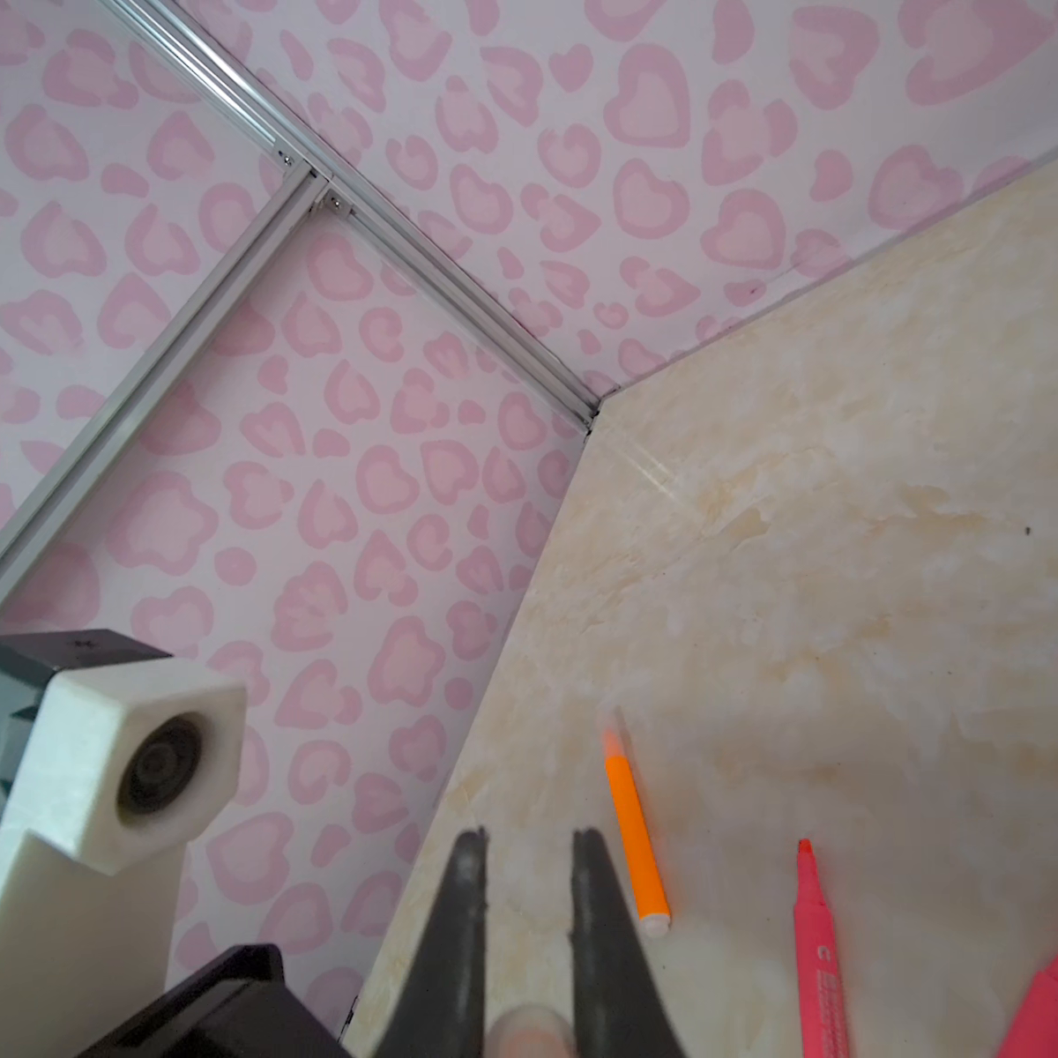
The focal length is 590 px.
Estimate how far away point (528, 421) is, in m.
0.756
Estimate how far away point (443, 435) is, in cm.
69.3
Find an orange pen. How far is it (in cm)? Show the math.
Position in the image: (623, 787)
Endpoints: (604, 725), (659, 935)
Size in the image = √((659 - 604)² + (935 - 725)²) = 217 px
Physical size ≈ 12.5 cm
Distance from the camera = focal length · physical size / size in the image = 590 · 12.5 / 217 = 34.0 cm
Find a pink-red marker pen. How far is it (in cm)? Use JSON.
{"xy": [817, 945], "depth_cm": 23.6}
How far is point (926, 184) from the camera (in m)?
0.433
